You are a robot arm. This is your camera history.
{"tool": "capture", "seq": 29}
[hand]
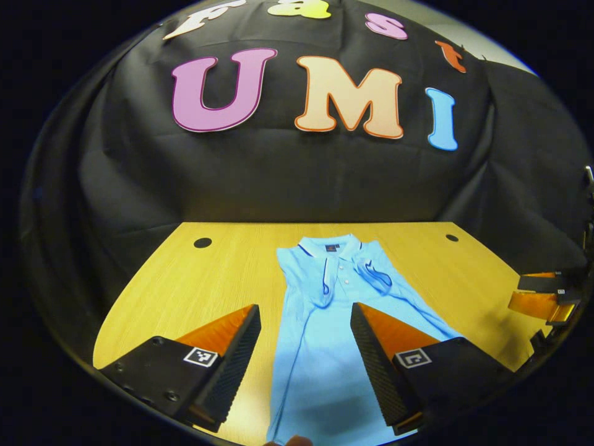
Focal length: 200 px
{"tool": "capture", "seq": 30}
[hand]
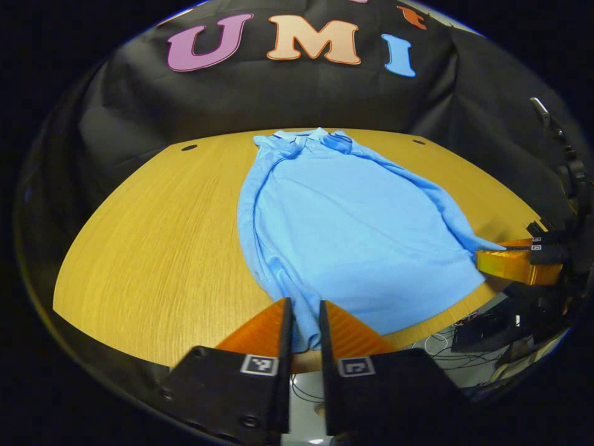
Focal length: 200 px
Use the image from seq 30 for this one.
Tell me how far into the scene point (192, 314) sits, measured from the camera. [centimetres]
13.5 cm.
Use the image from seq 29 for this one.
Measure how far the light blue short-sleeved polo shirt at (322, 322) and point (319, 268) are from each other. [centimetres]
15.3 cm.
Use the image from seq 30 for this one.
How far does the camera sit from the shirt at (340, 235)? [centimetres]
20.6 cm.
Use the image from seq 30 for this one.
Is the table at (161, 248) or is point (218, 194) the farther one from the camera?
Point (218, 194).
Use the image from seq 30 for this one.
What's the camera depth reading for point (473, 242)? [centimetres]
16.6 cm.
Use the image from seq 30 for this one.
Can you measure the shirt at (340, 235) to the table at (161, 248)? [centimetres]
21.1 cm.
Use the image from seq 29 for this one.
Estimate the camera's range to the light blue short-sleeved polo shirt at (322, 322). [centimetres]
28.2 cm.
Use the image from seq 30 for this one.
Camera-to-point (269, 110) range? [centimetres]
57.9 cm.
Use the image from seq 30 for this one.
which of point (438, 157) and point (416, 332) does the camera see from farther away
Point (438, 157).
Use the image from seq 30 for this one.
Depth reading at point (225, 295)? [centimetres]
15.4 cm.
